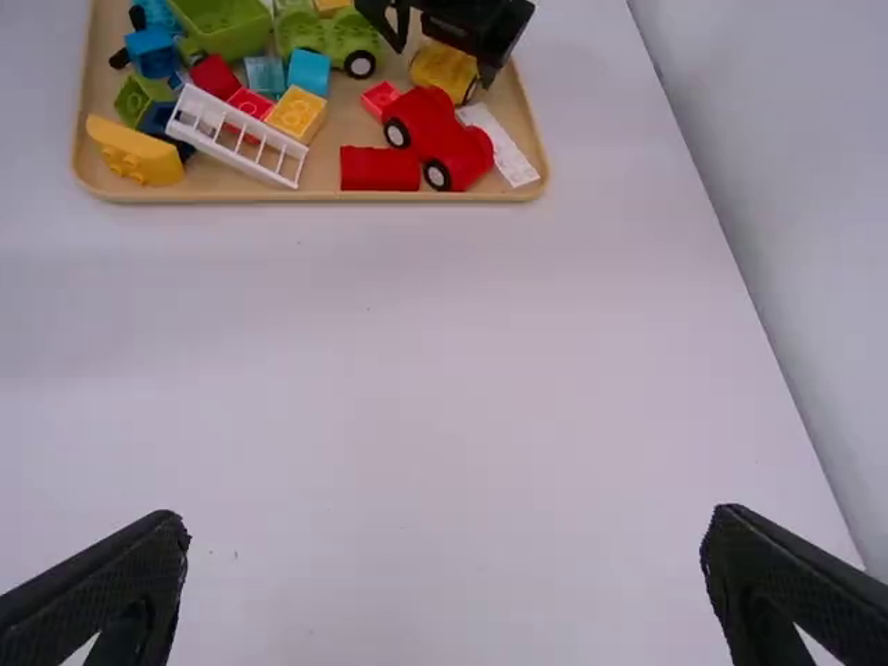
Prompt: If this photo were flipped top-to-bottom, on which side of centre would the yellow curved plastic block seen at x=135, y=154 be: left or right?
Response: Left

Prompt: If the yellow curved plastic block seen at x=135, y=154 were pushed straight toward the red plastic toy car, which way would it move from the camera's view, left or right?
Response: Right

